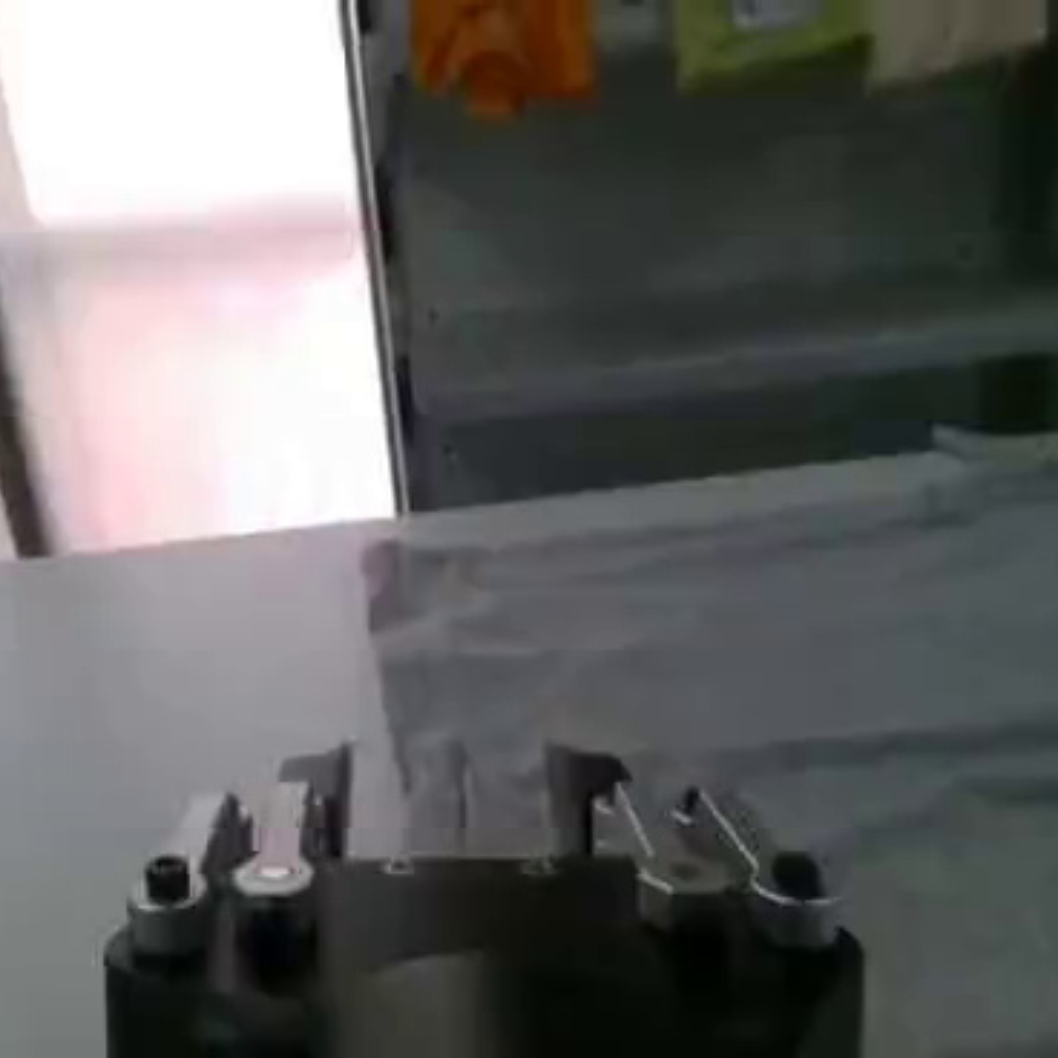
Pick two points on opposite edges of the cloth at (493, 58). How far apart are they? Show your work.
Real size ≈ 17.7 cm
Opposite edges: (415, 58), (593, 58)
Size in pixels = 593 − 415 = 178 px
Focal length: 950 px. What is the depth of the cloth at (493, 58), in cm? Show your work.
Distance = focal length × real size / size in pixels = 950 × 17.7 / 178 = 94.5 cm
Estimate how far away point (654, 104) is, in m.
1.303
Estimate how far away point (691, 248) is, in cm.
138.0
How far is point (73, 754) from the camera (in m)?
0.352
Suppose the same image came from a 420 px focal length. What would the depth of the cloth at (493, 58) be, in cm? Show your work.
Distance = focal length × real size / size in pixels = 420 × 17.7 / 178 = 41.8 cm
